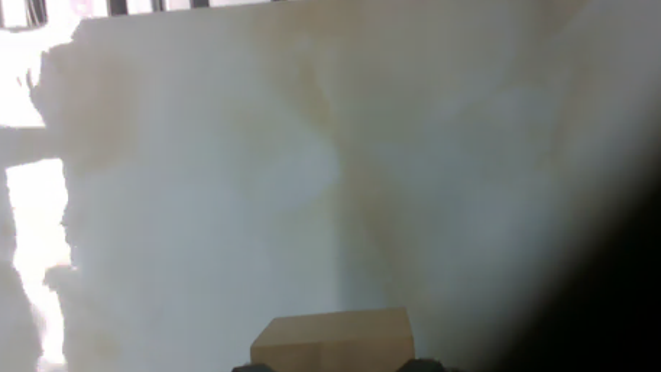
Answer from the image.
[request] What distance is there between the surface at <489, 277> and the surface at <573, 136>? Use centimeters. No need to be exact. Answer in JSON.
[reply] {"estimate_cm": 8}
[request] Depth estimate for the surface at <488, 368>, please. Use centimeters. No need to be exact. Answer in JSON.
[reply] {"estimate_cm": 34}
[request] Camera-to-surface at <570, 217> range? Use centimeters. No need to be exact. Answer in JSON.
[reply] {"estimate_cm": 33}
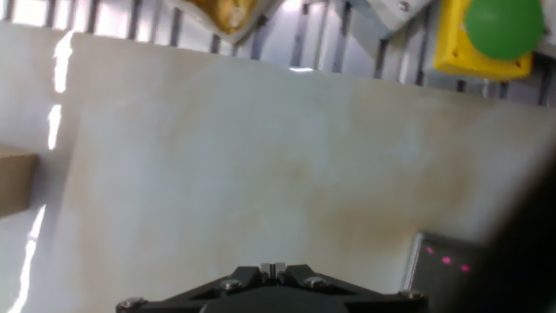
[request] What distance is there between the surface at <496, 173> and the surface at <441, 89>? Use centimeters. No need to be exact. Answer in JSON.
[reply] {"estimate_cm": 10}
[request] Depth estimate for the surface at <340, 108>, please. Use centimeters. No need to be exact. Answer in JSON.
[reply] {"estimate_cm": 42}
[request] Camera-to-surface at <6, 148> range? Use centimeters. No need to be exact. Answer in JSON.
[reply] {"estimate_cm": 42}
